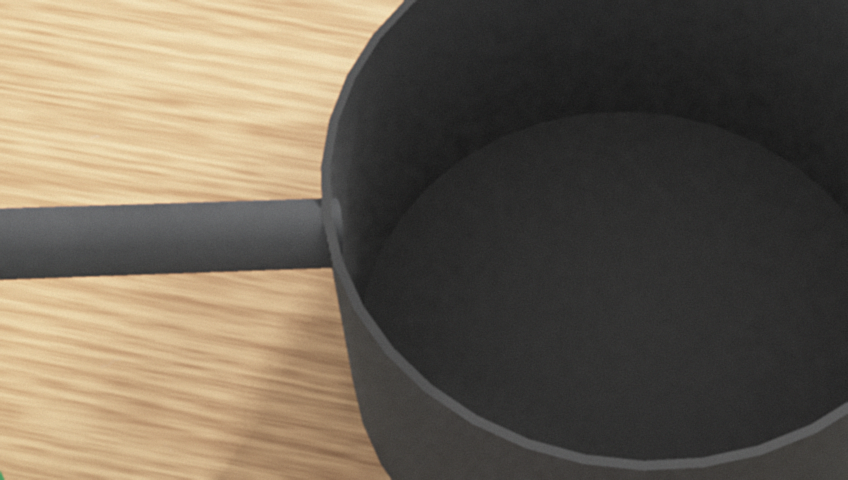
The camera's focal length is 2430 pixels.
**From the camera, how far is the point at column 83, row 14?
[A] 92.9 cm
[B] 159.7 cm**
A

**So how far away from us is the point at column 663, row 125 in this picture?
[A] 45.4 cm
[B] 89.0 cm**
B

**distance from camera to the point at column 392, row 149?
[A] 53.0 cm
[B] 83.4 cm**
B

